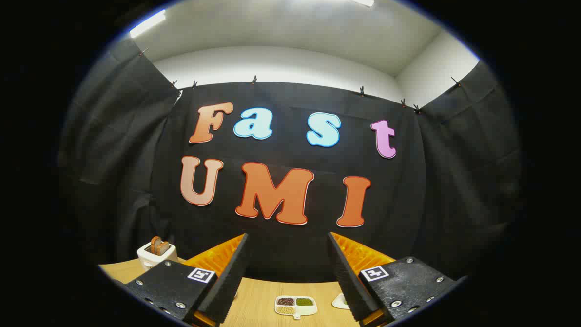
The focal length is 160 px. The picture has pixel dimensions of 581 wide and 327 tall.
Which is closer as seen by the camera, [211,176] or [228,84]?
[211,176]

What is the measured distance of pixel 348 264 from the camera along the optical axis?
0.082 m

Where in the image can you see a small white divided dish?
[296, 305]

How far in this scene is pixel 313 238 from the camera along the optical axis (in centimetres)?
67.2

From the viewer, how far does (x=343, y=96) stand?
0.861 meters

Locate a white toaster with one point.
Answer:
(157, 254)

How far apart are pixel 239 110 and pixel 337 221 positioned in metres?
0.862

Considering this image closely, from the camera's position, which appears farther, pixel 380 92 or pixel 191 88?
pixel 380 92

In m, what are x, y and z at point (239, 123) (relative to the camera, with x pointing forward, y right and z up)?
(0.822, -0.278, 0.255)

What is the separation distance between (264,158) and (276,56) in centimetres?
132.3

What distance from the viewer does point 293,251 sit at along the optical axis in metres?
0.662

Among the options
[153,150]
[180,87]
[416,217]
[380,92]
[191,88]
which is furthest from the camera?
[380,92]

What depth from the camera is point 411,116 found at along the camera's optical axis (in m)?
0.835

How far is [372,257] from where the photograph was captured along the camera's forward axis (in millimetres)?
85

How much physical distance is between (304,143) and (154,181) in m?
1.006

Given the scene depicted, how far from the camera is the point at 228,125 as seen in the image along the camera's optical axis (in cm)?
83.0

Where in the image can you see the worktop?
(255, 315)

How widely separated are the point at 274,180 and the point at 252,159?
16.3 centimetres

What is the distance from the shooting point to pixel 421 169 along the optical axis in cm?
72.8

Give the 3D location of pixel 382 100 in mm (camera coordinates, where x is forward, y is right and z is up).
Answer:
(865, 617, 488)
